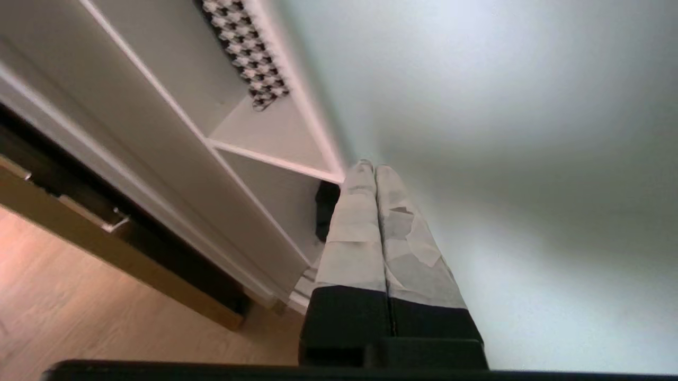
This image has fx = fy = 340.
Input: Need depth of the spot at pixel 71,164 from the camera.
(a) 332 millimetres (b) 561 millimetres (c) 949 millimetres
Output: (b)
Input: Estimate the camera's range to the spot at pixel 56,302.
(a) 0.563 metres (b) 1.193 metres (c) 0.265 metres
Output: (b)
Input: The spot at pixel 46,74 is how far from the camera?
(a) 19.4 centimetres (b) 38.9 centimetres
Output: (b)
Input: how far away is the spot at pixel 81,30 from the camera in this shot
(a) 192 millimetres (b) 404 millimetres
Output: (b)
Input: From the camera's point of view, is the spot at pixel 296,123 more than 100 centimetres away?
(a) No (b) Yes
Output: (a)
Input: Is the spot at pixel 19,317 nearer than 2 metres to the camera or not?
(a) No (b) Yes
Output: (b)
